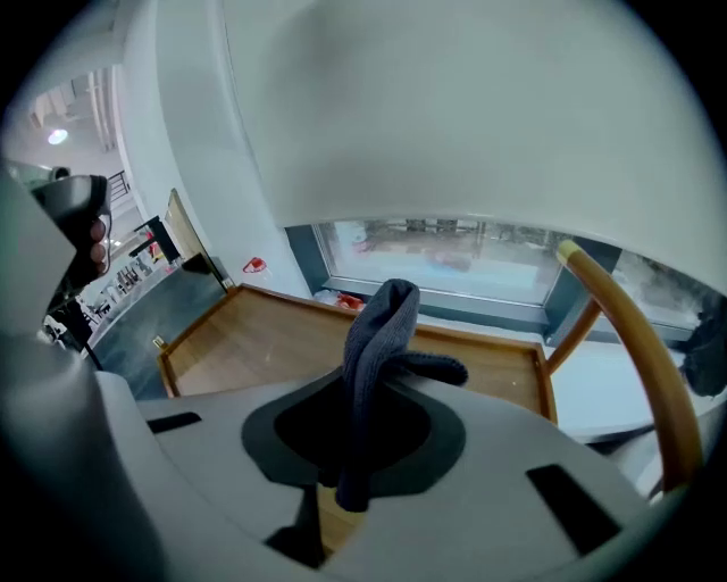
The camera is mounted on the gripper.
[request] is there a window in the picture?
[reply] yes, there's a window behind the wooden surface.
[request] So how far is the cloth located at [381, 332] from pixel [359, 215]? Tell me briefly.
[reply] That's roughly 32.7 centimeters.
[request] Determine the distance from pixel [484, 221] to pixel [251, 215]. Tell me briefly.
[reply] ~60.6 centimeters
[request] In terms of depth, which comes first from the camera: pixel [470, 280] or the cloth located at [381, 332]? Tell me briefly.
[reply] That's the cloth located at [381, 332].
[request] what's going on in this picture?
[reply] a wide fisheye view shows a dark knitted item in front of a wooden tray-like surface, with a window behind and a room with shelves off to the left.
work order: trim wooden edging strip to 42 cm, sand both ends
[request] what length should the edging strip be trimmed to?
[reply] it should be trimmed to 42 cm.
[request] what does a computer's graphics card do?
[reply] it handles the calculations for drawing images and video on the screen.
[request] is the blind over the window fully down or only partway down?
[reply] only partway down
